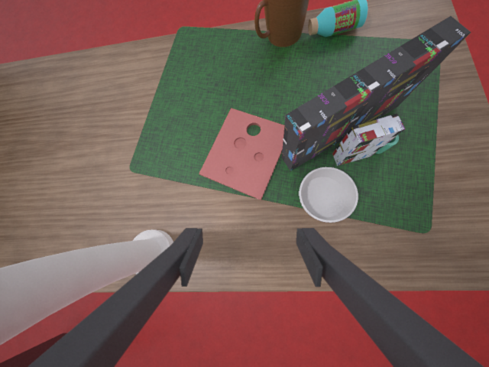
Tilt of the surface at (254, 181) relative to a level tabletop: 0 degrees
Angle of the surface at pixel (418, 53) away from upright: 90 degrees
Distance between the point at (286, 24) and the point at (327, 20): 91 mm
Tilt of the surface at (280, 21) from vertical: 3 degrees
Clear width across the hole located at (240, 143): 27 mm
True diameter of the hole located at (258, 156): 20 mm
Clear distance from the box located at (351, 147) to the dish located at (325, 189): 20 mm
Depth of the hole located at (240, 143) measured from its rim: 5 mm
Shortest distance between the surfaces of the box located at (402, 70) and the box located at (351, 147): 14 mm
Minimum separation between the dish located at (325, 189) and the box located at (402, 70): 28 mm
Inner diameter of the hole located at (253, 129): 32 mm
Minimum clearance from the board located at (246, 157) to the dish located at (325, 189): 63 mm
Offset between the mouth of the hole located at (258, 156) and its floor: 6 mm
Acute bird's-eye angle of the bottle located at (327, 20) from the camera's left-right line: 11 degrees
